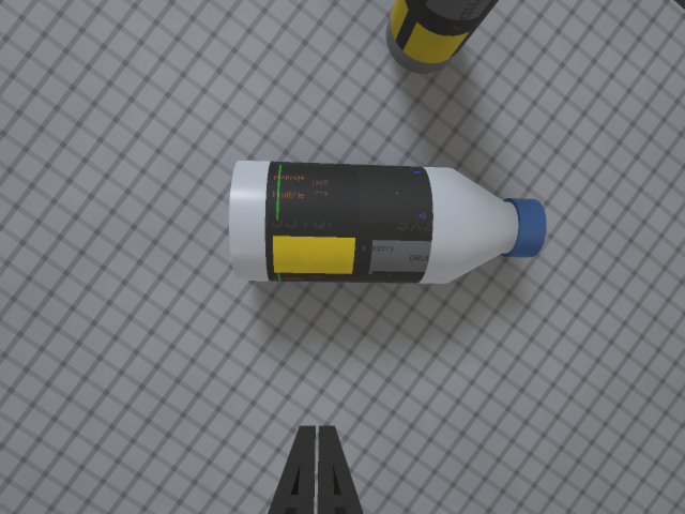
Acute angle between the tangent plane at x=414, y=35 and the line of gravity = 0°
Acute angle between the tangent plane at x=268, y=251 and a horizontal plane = 29°
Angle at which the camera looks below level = 85°
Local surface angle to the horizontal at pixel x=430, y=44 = 90°
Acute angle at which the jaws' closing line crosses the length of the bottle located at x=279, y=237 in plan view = 0°
